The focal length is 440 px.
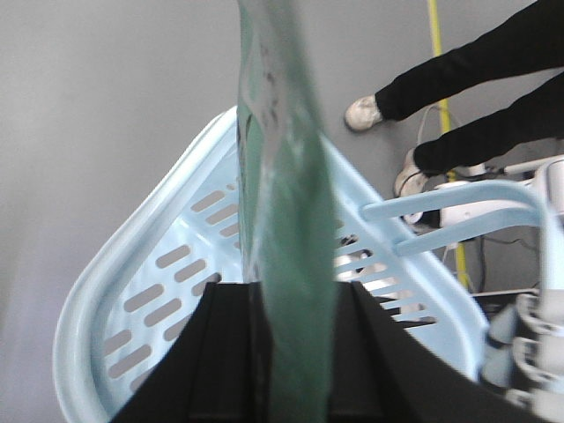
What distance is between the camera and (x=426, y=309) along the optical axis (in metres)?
0.363

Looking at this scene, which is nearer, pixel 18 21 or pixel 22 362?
pixel 22 362

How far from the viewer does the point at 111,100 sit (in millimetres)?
1117

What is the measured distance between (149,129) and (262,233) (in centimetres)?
114.3

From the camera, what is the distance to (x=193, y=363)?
82mm

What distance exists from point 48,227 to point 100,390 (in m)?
0.854

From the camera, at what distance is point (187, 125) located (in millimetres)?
1252

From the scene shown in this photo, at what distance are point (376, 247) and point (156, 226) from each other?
177 mm

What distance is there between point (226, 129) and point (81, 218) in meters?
0.846

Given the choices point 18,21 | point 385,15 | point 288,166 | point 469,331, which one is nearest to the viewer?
point 288,166

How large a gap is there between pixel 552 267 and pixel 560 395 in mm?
72

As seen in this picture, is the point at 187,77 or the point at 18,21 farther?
the point at 187,77

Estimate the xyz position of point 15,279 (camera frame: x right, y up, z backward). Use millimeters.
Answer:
(-547, -169, -897)

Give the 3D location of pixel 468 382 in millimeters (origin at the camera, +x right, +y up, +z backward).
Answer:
(32, -31, -74)

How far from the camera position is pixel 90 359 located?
0.201 meters

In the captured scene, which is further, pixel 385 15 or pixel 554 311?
pixel 385 15

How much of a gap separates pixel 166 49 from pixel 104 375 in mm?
1226

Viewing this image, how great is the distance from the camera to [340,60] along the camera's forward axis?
171.1 centimetres

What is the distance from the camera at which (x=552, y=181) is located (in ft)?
2.155

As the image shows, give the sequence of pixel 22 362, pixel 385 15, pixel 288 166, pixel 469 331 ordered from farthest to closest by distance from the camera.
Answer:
1. pixel 385 15
2. pixel 22 362
3. pixel 469 331
4. pixel 288 166

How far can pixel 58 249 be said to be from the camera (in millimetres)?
939

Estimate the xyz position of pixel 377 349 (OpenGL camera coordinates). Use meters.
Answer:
(0.018, -0.029, -0.083)

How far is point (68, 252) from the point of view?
3.117ft
